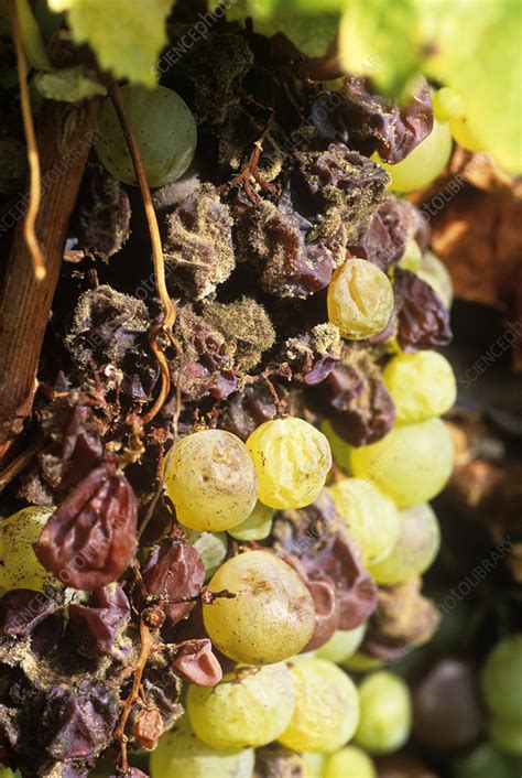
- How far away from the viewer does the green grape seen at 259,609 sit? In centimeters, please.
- 17.0 centimetres from the camera.
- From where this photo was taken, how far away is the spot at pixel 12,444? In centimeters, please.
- That's 17.0 centimetres.
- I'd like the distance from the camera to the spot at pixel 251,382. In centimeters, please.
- 17.9 centimetres from the camera.
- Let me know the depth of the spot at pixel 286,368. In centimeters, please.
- Depth: 17.8 centimetres.
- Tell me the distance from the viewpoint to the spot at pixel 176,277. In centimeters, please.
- Depth: 17.1 centimetres.
